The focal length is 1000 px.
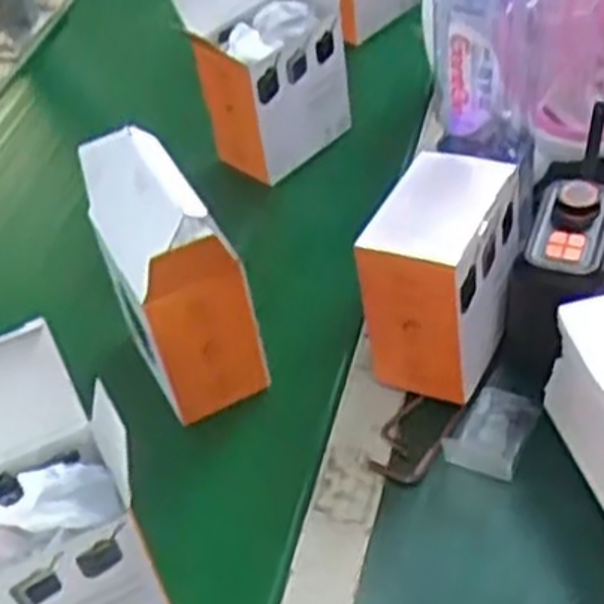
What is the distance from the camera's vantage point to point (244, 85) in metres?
0.74

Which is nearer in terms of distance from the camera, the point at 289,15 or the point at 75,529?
the point at 75,529

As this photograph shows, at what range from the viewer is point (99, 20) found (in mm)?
1074

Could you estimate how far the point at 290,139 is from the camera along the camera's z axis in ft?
2.57

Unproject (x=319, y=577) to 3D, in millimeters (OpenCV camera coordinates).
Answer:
(9, 151, 540)

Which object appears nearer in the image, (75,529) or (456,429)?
(75,529)

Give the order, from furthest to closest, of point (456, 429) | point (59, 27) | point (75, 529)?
point (59, 27), point (456, 429), point (75, 529)

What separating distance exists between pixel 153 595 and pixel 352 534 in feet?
0.38

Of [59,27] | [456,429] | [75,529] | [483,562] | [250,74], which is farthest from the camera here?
[59,27]

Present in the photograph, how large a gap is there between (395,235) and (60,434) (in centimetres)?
22.9

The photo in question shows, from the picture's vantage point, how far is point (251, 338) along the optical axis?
0.61 meters

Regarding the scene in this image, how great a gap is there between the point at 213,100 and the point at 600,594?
0.46 meters

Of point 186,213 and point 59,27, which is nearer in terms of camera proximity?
point 186,213

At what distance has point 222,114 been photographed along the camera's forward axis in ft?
2.54

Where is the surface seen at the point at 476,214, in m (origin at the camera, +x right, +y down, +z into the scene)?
(0.105, -0.053, 0.603)

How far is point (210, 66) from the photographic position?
748 millimetres

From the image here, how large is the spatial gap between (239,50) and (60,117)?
13.43 inches

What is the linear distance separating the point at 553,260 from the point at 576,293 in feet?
0.07

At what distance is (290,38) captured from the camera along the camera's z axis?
753mm

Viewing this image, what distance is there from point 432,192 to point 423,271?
0.255 feet

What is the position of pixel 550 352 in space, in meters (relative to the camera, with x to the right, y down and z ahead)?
(0.150, 0.030, 0.596)

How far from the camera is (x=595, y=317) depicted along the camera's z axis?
0.55 metres

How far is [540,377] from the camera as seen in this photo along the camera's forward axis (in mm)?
613
